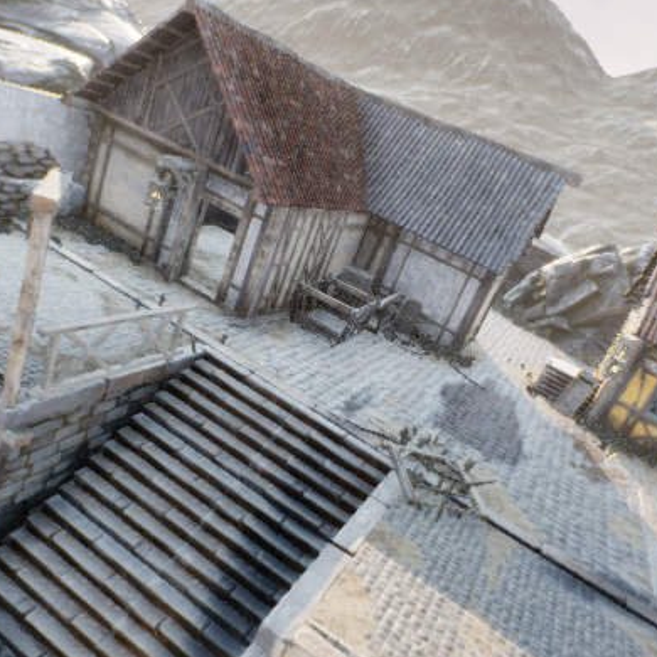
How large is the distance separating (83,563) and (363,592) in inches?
179

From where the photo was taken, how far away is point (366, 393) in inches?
464

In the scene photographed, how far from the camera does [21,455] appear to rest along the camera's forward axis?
8116mm

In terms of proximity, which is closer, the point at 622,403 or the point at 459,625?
the point at 459,625

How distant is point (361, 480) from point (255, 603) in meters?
2.56

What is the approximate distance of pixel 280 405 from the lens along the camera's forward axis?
33.8 ft

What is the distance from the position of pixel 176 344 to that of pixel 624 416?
478 inches

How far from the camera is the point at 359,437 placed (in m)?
9.91

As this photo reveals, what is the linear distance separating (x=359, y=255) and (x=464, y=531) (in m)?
10.2

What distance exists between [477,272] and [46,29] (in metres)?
19.7

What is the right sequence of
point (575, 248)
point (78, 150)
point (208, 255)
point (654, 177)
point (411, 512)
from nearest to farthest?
point (411, 512)
point (78, 150)
point (208, 255)
point (575, 248)
point (654, 177)

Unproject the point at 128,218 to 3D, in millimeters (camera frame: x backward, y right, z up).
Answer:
(-13972, -5000, 2780)

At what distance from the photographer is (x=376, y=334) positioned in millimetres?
15396

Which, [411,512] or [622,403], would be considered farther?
[622,403]

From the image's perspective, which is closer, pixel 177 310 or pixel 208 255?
pixel 177 310

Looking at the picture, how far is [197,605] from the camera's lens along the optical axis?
8.24 metres

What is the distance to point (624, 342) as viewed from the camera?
1302cm

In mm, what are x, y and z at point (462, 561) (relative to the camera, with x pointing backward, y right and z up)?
(-7911, 2020, -3488)

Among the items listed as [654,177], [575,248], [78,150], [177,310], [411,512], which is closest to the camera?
[411,512]

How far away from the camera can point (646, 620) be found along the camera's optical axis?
8109 mm

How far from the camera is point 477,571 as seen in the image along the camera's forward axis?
782 cm

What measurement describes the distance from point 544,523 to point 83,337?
29.3 feet

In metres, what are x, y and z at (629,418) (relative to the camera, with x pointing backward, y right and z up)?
(-14.50, 8.38, -2.51)
